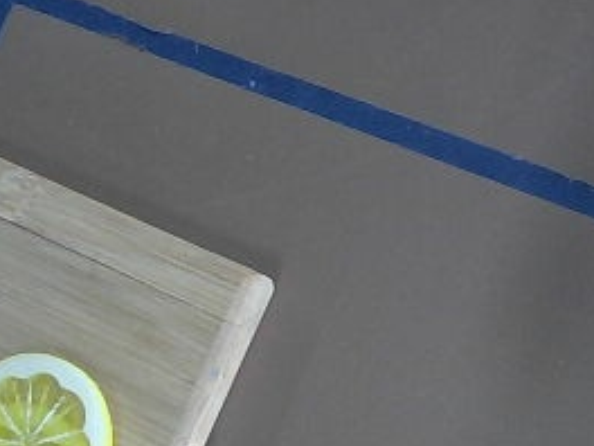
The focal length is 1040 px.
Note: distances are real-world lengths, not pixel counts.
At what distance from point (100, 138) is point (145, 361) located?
0.090 meters

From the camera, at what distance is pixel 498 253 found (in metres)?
0.332

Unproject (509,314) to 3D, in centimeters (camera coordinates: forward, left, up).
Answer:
(32.7, -6.8, -2.9)

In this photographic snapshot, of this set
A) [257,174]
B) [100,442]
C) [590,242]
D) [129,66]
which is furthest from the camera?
[129,66]

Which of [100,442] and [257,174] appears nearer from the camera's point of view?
[100,442]

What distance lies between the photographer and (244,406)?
0.352 metres

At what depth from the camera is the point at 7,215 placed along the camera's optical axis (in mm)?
382

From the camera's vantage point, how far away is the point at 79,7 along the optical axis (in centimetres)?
40.9

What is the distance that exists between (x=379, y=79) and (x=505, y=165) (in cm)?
5.5

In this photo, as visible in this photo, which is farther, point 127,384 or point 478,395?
point 127,384

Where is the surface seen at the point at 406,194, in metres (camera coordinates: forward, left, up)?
(0.347, -0.037, 0.009)

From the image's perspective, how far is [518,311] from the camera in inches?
12.84

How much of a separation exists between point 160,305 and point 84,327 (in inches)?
1.13

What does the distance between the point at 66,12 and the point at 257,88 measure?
87 millimetres

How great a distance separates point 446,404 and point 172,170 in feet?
0.428

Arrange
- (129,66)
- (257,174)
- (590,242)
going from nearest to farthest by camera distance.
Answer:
1. (590,242)
2. (257,174)
3. (129,66)

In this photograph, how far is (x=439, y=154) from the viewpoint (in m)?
0.346

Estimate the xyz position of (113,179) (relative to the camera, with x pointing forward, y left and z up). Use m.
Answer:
(0.388, 0.066, 0.016)

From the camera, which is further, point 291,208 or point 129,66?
point 129,66

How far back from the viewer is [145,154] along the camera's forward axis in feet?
1.266

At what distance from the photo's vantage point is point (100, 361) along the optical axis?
14.09 inches

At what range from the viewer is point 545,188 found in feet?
1.086

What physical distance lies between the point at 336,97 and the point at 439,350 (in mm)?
96
